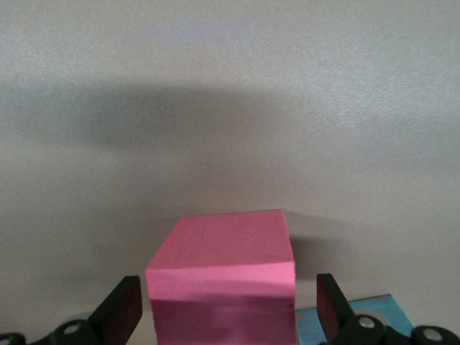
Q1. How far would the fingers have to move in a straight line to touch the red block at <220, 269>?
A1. About 5.0cm.

